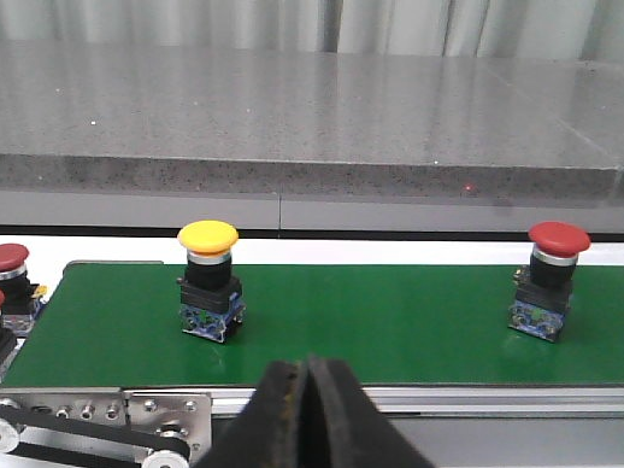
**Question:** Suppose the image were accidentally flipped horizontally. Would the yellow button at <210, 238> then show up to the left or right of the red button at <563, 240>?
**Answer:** Right.

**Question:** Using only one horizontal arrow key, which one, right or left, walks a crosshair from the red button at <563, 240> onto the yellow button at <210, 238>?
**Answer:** Left.

